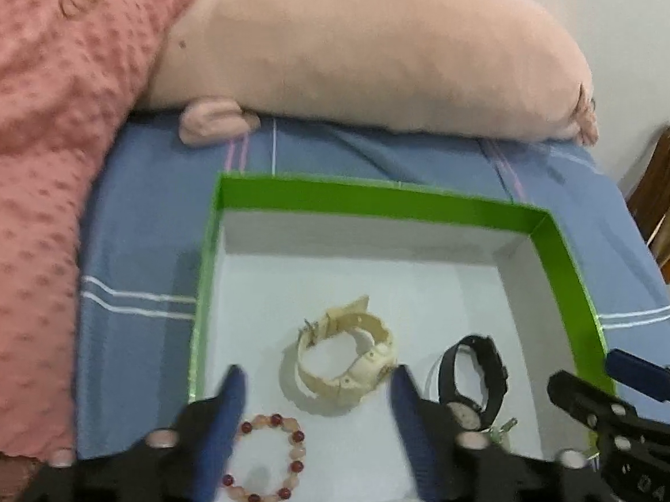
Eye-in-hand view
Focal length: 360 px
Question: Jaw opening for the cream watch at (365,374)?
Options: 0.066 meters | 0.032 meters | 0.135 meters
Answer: 0.066 meters

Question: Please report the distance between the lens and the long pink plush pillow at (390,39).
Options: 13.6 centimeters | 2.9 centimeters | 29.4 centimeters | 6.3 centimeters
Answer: 29.4 centimeters

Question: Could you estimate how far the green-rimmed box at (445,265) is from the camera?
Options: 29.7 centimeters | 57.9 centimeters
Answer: 29.7 centimeters

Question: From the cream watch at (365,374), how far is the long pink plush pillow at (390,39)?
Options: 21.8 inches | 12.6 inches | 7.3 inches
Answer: 12.6 inches

